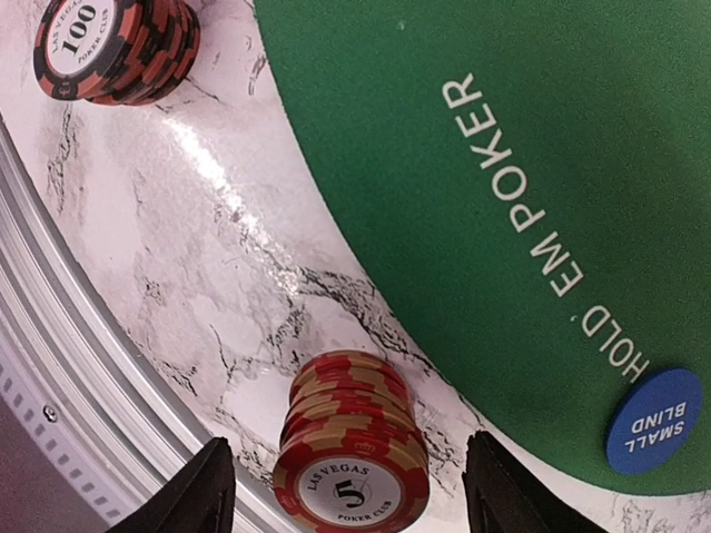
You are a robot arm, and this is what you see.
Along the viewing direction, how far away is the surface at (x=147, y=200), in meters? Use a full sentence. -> The surface at (x=147, y=200) sits 0.114 m from the camera.
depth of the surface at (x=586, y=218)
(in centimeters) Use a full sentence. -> In this image, the depth of the surface at (x=586, y=218) is roughly 10.0 cm.
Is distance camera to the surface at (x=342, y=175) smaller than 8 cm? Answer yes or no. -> no
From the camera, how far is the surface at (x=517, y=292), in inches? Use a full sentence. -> The surface at (x=517, y=292) lies at roughly 4.2 in from the camera.
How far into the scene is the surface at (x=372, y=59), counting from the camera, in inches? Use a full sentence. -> From where the picture was taken, the surface at (x=372, y=59) is about 3.8 in away.
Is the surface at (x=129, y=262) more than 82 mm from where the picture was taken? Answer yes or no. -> yes
